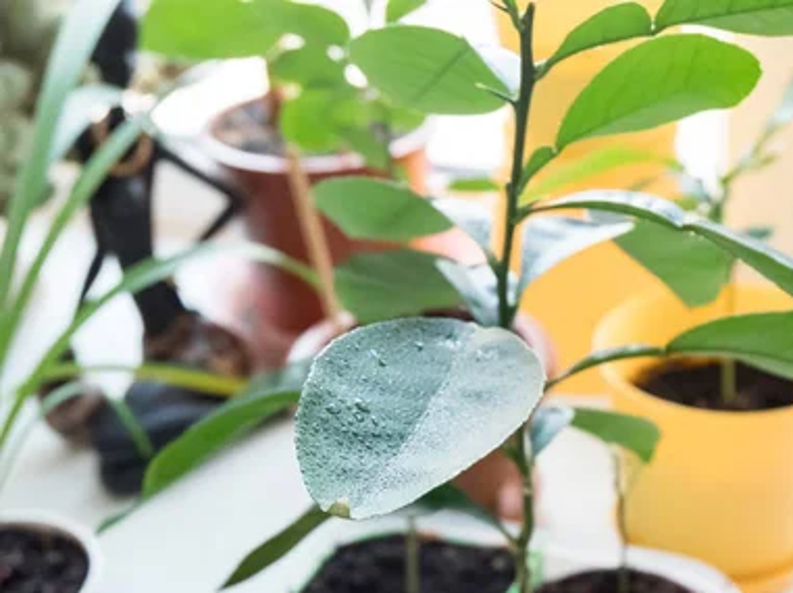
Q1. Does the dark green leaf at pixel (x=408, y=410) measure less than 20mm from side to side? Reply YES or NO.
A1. NO.

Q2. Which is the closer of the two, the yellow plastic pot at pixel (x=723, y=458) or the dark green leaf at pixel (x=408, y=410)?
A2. The dark green leaf is closest.

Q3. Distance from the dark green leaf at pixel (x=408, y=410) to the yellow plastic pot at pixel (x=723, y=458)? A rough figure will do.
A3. They're about 32cm apart.

